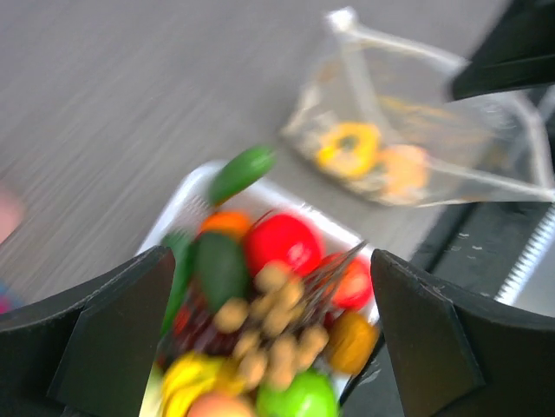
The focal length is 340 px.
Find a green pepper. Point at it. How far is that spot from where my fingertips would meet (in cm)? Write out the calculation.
Where the fingertips would meet: at (270, 252), depth ~ 14.9 cm
Green pepper: at (255, 161), depth ~ 32.1 cm
Ahead = object depth - fingertip depth = 32.1 - 14.9 = 17.2 cm
Right of the fingertips ~ -1.8 cm
Down from the fingertips ~ -6.4 cm
Straight-line distance = sqrt(ahead**2 + right**2 + down**2) = sqrt(17.2**2 + (-1.8)**2 + (-6.4)**2) = 18.4 cm
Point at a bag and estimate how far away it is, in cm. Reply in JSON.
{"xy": [351, 135], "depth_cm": 39.9}
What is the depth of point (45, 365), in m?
0.066
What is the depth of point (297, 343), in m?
0.314
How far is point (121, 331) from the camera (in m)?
0.099
